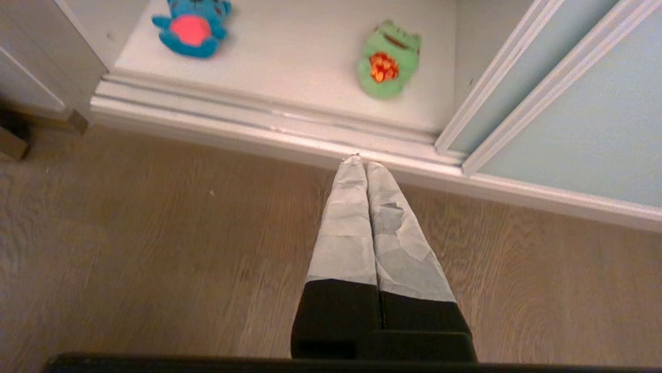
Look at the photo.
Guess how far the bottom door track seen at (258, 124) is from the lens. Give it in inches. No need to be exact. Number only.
29
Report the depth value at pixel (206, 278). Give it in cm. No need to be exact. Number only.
67
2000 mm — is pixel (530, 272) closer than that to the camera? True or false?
true
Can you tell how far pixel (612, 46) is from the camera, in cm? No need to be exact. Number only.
38
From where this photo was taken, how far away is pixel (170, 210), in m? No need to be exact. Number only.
0.71
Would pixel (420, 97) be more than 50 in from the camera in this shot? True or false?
false
